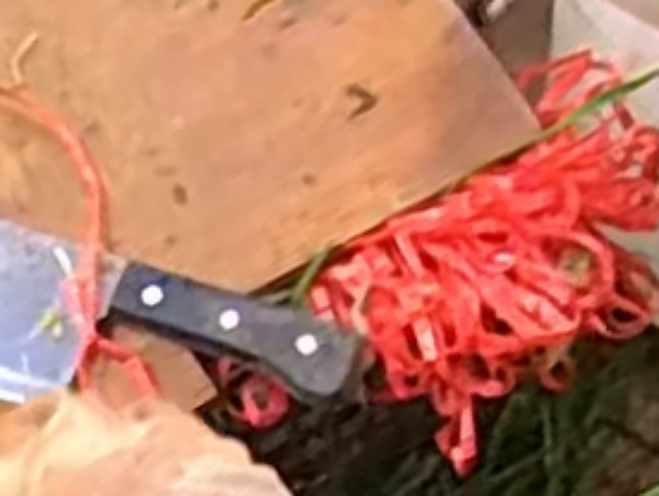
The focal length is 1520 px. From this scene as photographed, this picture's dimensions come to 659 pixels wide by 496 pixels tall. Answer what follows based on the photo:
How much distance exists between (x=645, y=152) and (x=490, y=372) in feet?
0.35

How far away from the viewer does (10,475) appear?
326mm

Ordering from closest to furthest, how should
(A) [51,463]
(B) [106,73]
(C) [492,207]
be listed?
1. (A) [51,463]
2. (C) [492,207]
3. (B) [106,73]

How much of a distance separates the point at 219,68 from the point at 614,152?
166 millimetres

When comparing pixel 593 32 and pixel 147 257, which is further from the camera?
pixel 593 32

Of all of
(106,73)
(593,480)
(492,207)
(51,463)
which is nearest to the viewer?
(51,463)

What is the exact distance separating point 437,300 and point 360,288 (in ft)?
0.10

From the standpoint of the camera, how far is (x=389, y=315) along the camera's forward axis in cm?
58.8

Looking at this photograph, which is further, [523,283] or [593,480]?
[593,480]

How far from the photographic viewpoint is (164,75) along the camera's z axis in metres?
0.64

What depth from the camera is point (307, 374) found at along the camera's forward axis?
22.45 inches

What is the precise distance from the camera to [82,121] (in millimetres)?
639

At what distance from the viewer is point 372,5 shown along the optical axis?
0.66m

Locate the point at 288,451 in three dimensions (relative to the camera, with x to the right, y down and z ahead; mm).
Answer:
(-19, 95, 704)

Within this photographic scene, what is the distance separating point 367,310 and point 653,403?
13.42 inches

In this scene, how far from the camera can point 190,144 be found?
630 mm

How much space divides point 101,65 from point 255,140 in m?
0.07

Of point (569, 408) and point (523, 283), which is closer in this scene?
point (523, 283)

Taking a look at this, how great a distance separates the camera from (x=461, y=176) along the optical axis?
0.62 metres

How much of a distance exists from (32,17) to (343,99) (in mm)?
139

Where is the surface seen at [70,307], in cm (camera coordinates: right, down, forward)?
(-10.1, 2.3, 59.2)

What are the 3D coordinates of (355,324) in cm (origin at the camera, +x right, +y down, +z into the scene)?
(1.0, 3.0, 58.6)

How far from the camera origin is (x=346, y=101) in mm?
637
